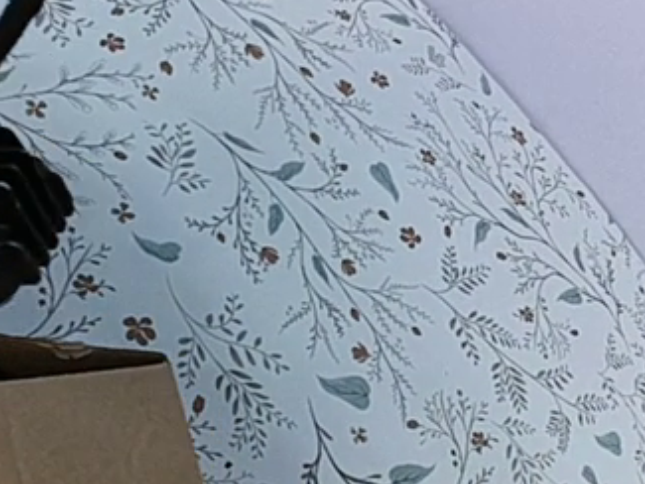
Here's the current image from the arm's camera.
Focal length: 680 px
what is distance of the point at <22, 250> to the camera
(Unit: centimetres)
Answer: 12.3 cm
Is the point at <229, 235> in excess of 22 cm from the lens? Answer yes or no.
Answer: Yes
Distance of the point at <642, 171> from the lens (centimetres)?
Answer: 56.7 cm
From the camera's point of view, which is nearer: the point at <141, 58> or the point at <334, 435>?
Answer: The point at <334, 435>
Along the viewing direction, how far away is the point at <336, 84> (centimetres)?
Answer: 49.8 cm
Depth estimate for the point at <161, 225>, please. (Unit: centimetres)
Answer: 36.9 cm
